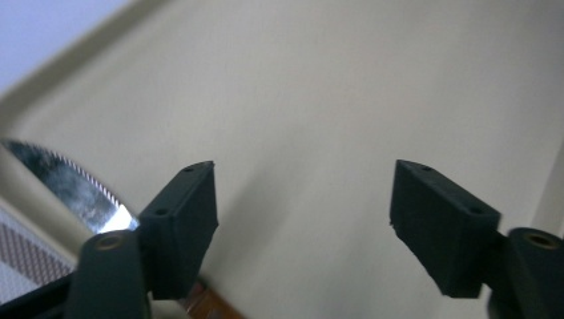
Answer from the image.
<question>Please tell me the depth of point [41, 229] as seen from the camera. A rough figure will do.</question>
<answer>About 13 cm.</answer>
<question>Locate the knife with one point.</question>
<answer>[65, 182]</answer>
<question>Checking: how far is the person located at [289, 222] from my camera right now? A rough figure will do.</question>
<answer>There isn't a person in this view.</answer>
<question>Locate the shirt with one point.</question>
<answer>The camera can't see the shirt from here.</answer>
